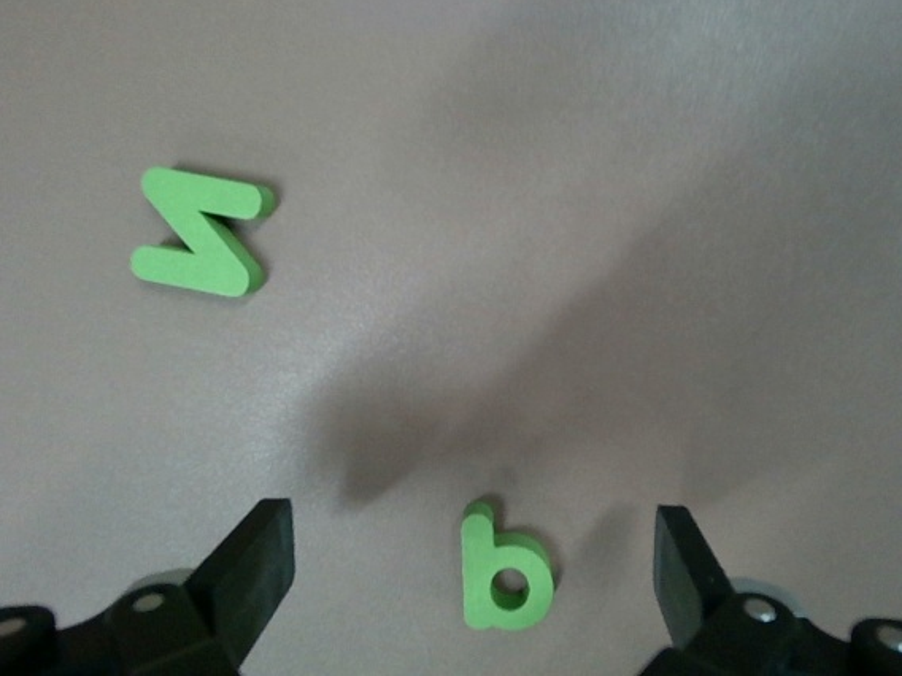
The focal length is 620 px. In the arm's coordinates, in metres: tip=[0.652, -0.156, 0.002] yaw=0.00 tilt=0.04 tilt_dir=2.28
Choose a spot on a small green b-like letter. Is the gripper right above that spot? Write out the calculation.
Small green b-like letter: at (493, 553)
Spot straight below the gripper: (474, 534)
Offset right in the picture ~ 0.005 m
Offset up in the picture ~ -0.004 m
Picture right, in the arm's axes = (cos(yaw), sin(yaw)) = (cos(0.00), sin(0.00)) = (1.000, 0.000)
Picture up, in the arm's axes = (-sin(yaw), cos(yaw)) = (0.000, 1.000)
Move = offset right * picture right + offset up * picture up = 0.005 * (1.000, 0.000) + (-0.004) * (0.000, 1.000) = (0.005, -0.004) m
Goal = tip + move = (0.652, -0.156) + (0.005, -0.004) = (0.657, -0.160) m
Distance to move = sqrt(0.005**2 + (-0.004)**2) = 0.006 m
Lined up (within 0.02 m)? 0.006 < 0.02, so yes
